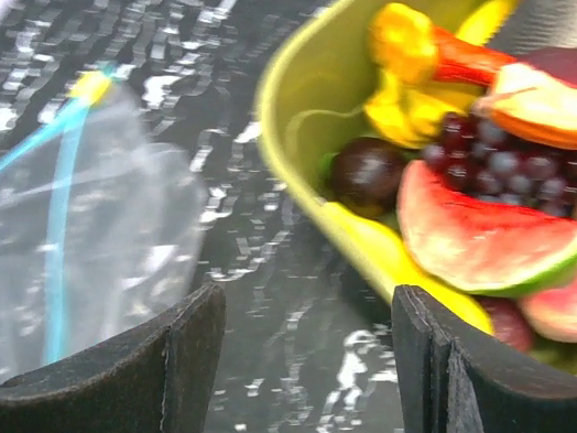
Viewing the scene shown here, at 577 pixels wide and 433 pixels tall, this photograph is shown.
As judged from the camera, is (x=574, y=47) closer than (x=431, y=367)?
No

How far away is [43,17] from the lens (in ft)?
2.02

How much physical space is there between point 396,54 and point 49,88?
0.43 metres

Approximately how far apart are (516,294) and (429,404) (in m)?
0.21

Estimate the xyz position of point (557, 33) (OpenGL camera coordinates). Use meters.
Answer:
(0.181, 0.123, -0.309)

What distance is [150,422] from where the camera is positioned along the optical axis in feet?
0.29

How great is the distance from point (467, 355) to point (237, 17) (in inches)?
20.88

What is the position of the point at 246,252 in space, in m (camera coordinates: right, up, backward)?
(-0.038, -0.034, -0.451)

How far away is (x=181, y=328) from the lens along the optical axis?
10.5cm

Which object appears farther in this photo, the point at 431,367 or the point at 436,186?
the point at 436,186

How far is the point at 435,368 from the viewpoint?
8.9 cm

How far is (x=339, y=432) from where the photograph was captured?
37.9 centimetres

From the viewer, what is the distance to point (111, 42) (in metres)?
0.58

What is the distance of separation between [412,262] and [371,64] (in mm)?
152

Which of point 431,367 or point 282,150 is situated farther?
point 282,150

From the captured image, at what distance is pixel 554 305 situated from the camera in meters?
0.28

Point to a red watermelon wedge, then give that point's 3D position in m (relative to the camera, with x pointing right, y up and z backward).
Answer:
(482, 239), at (0.122, -0.015, -0.290)

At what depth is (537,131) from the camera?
274 millimetres
